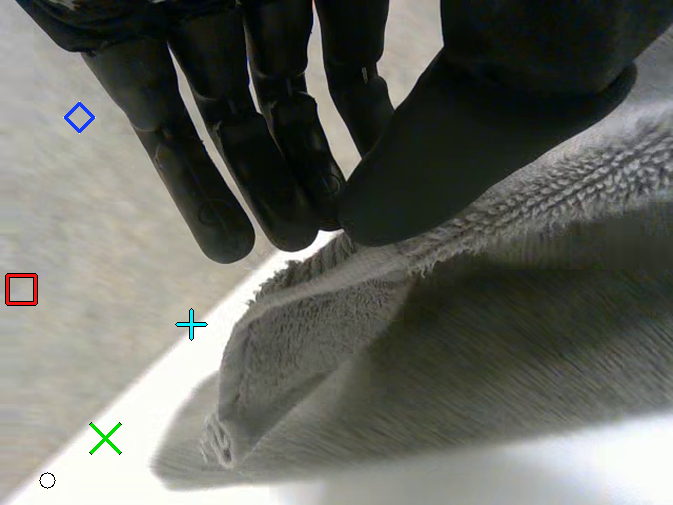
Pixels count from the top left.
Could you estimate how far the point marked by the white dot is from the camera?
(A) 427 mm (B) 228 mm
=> (A)
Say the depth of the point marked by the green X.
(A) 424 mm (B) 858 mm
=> (A)
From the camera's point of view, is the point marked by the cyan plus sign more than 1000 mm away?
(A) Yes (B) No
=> (B)
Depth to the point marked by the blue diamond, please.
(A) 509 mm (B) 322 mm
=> (A)
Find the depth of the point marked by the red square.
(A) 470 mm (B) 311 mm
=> (A)
